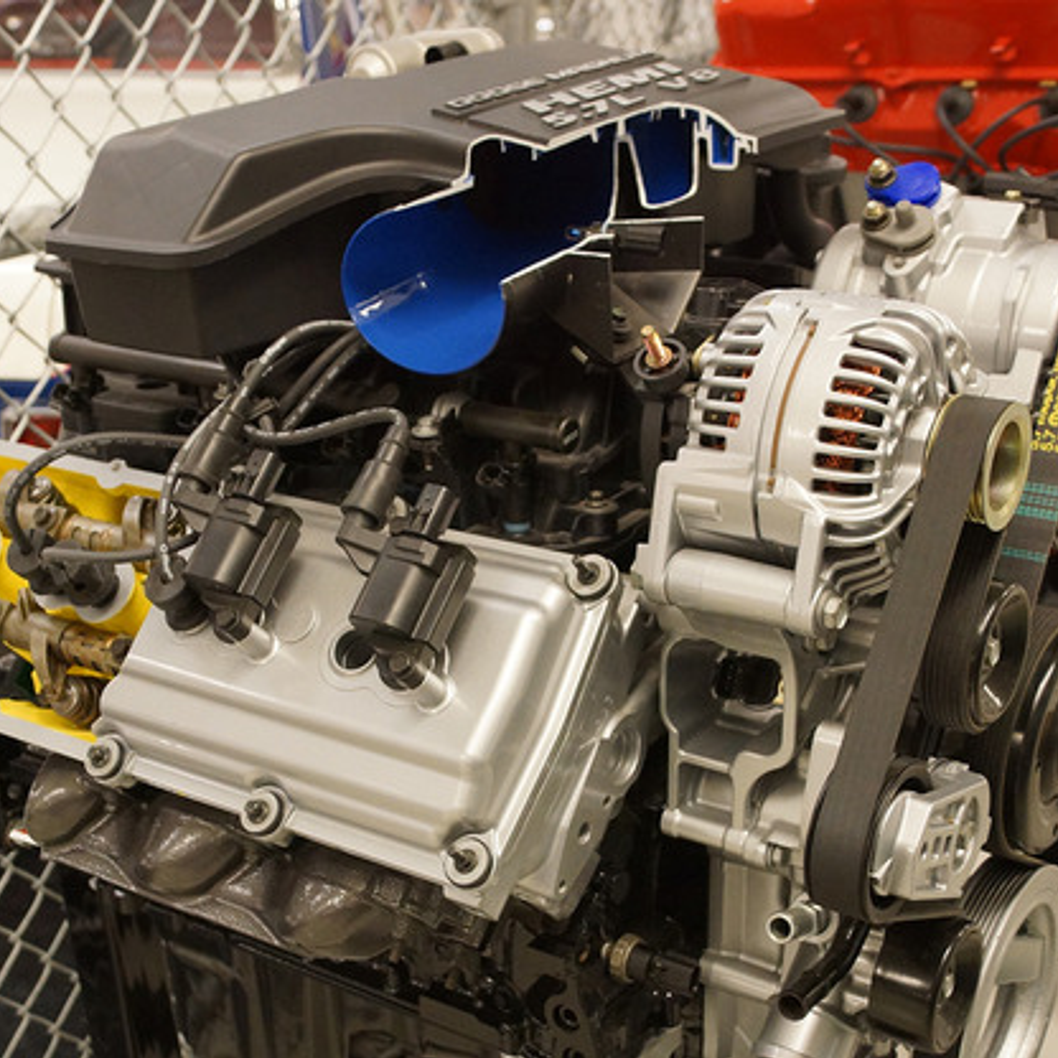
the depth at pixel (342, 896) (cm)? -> ~152.1 centimetres
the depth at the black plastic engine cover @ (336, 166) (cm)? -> ~152.6 centimetres
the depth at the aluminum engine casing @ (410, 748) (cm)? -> ~147.0 centimetres
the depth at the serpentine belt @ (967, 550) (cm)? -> ~147.9 centimetres
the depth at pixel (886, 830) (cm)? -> ~142.5 centimetres
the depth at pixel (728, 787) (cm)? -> ~153.3 centimetres
